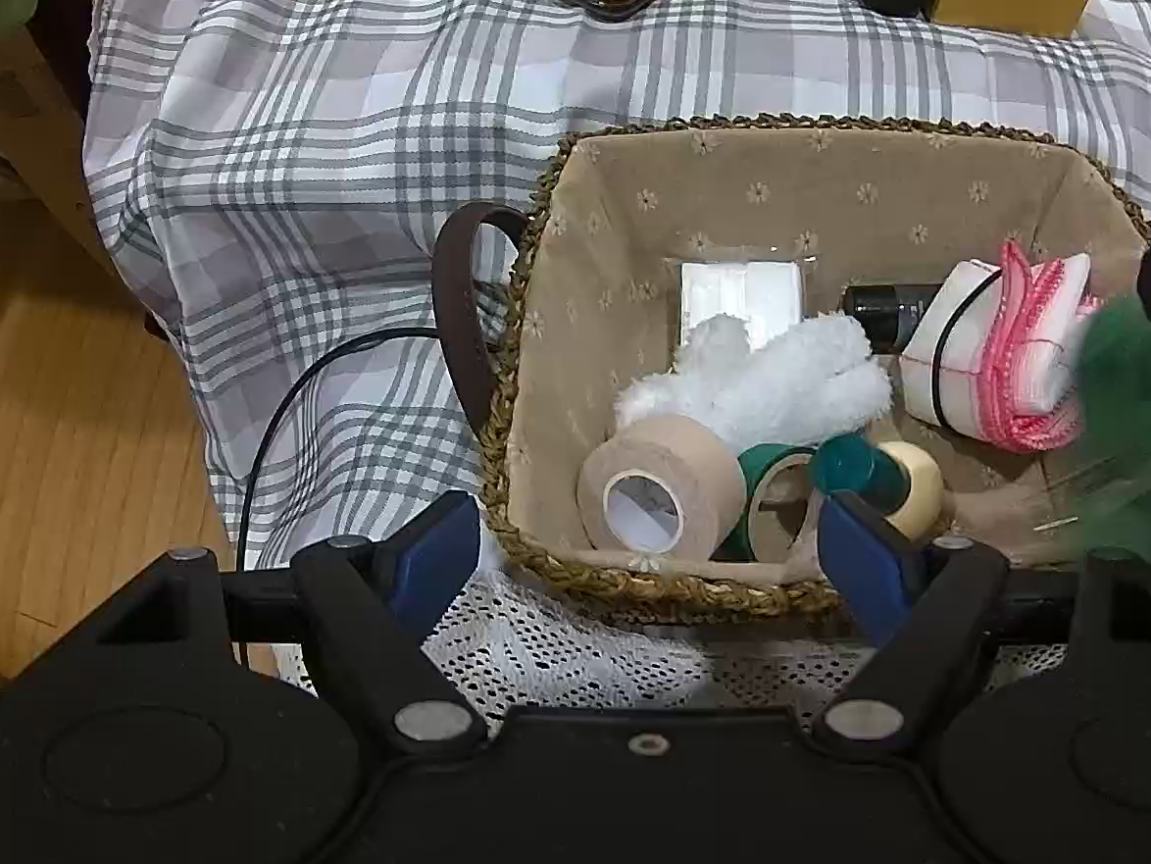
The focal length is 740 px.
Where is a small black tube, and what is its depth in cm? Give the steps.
Pixel: (890, 303)
Edge pixels: (890, 284), (891, 354)
Span in pixels = sqrt((891 - 890)**2 + (354 - 284)**2) = 70 px
Real span ~ 3.0 cm
Distance = focal length * real span / span in pixels = 740 * 3.0 / 70 = 31.7 cm
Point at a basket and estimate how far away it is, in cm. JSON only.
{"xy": [537, 323], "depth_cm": 22.7}
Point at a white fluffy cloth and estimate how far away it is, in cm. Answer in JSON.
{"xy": [763, 381], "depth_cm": 25.5}
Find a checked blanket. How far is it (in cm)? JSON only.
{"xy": [302, 86], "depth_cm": 30.0}
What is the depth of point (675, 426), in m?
0.225
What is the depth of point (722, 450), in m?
0.224
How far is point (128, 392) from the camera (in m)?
0.830
